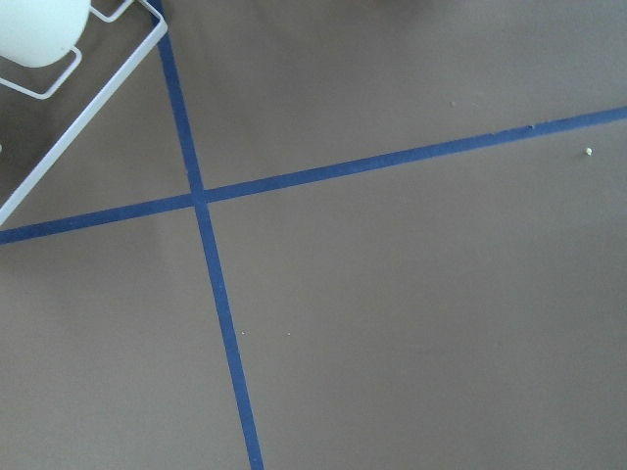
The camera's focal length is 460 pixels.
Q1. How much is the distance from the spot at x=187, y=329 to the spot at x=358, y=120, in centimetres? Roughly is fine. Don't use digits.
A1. twenty-two centimetres

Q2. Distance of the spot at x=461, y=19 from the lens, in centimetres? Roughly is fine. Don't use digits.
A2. thirty-nine centimetres

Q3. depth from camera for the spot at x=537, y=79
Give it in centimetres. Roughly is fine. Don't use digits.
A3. thirty-nine centimetres

